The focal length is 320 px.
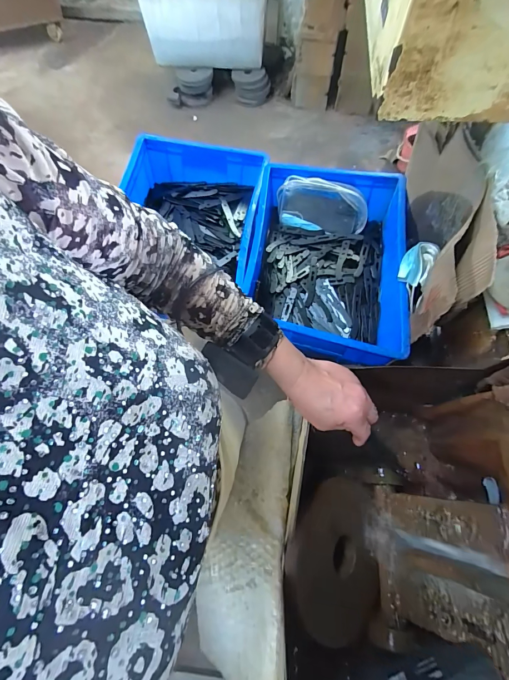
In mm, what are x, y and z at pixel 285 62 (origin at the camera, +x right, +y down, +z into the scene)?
(198, -1778, 2046)

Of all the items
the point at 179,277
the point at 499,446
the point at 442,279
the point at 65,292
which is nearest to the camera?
the point at 65,292

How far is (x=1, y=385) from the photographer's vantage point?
0.450 feet

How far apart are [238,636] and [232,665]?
0.044 meters

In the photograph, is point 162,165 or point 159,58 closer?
point 162,165

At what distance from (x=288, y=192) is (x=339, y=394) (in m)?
0.525

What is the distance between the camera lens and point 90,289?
0.179 metres

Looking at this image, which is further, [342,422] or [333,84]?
[333,84]

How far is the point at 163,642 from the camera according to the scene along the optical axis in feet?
0.551

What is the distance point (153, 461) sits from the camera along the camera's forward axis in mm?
181

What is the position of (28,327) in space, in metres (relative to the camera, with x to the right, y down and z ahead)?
(-0.104, -0.006, 0.147)

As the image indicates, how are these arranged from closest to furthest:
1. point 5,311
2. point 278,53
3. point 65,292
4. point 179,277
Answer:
point 5,311
point 65,292
point 179,277
point 278,53

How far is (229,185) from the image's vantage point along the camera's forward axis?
802 mm

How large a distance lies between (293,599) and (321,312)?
0.479 metres

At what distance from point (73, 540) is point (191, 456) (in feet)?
0.231

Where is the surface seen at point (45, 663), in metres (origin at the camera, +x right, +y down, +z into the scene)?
(-0.085, 0.132, 0.131)

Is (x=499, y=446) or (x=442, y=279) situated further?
(x=442, y=279)

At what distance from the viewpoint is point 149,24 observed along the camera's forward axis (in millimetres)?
1619

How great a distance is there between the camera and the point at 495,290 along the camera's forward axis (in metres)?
0.414

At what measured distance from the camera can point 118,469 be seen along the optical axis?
0.168m

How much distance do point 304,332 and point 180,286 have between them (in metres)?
0.272

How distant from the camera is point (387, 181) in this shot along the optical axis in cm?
68.8

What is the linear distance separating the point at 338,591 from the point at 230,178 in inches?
32.83
